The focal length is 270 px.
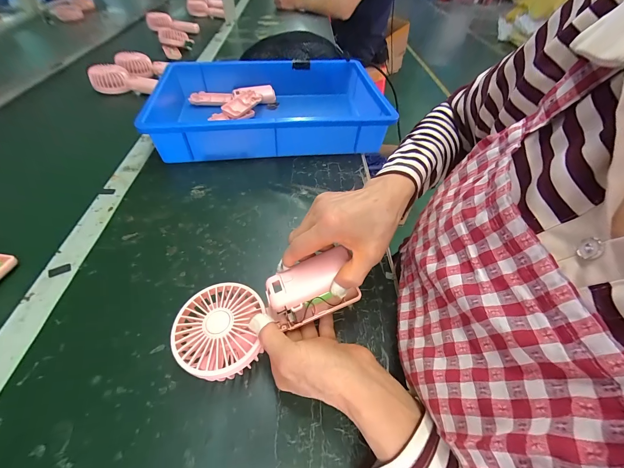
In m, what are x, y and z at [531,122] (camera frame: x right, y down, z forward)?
(0.161, -0.082, 0.196)

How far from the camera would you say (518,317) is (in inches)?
6.05

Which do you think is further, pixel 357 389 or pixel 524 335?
pixel 357 389

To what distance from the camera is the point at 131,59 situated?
0.708m

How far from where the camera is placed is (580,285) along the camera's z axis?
0.143 m

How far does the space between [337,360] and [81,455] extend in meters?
0.227

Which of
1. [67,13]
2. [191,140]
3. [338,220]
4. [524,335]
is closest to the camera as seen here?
[524,335]

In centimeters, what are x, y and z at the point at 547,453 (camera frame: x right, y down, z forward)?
(10.4, 9.7, 11.8)

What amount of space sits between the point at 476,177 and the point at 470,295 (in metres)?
0.098

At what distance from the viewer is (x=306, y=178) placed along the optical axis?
0.469 m

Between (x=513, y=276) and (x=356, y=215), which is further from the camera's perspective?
(x=356, y=215)

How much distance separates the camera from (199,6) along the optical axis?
117.6 cm

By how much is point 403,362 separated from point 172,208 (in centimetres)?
37.2

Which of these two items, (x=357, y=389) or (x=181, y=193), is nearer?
(x=357, y=389)

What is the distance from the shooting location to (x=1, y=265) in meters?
0.331

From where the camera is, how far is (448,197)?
0.779 feet

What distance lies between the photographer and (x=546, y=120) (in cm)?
18.2

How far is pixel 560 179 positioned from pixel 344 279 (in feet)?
0.537

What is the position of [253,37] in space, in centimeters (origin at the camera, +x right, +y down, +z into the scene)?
(-22.4, -74.9, 101.6)

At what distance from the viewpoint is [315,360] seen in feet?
0.660

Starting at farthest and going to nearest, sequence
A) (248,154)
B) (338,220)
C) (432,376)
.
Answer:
(248,154) → (338,220) → (432,376)

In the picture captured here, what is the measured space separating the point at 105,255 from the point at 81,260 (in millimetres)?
26

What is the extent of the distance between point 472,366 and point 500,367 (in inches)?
0.72
